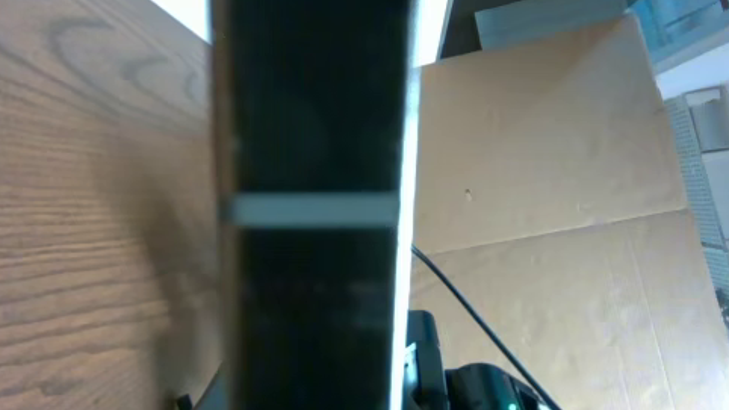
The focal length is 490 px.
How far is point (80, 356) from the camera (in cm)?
33.1
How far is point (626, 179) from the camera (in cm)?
98.6
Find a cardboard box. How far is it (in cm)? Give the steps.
Position in the image: (552, 226)
Opposite edges: (452, 278), (690, 214)
Size in pixels = sqrt((690 - 452)**2 + (278 - 214)**2) = 246 px
Physical size ~ 47.9 cm
Distance = focal length * physical size / size in pixels = 490 * 47.9 / 246 = 95.4 cm
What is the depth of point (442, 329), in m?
1.04
